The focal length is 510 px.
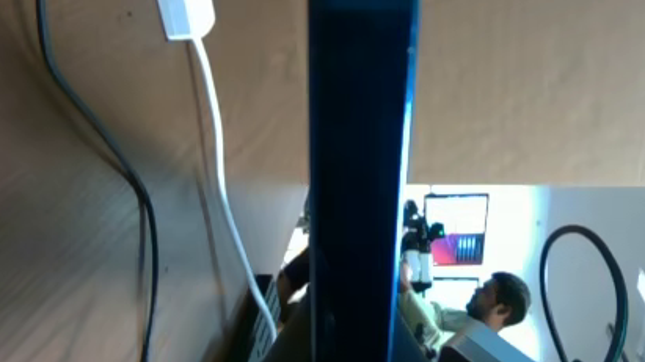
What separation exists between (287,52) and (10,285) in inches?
23.50

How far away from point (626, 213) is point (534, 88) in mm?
3450

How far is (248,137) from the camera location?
0.63 metres

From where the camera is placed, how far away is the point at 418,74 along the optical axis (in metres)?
0.85

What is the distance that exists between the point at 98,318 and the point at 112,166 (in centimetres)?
10.0

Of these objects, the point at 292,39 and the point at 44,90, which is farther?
the point at 292,39

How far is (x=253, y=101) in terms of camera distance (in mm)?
642

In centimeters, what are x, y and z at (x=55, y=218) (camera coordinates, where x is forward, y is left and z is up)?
(30.3, 15.3, -2.1)

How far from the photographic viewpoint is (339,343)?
67 mm

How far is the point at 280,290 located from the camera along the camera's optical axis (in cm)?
73.8

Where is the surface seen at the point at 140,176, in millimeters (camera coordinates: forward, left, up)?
(391, 136, 4)

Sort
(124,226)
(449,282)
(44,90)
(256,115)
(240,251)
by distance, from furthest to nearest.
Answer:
(449,282) > (256,115) > (240,251) > (124,226) > (44,90)

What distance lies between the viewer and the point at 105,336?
1.153 ft

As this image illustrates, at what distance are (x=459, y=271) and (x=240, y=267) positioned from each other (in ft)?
9.07

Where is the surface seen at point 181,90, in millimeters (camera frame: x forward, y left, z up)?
(450, 123, 80)

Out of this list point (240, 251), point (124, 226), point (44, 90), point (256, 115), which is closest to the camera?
point (44, 90)

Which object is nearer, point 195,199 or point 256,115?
point 195,199

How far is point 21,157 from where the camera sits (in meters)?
0.28

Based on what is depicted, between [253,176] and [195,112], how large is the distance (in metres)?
0.18

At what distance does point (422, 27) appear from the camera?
31.85 inches

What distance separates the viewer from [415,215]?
2444mm

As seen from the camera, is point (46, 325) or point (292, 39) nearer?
point (46, 325)

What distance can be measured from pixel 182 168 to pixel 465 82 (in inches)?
21.60
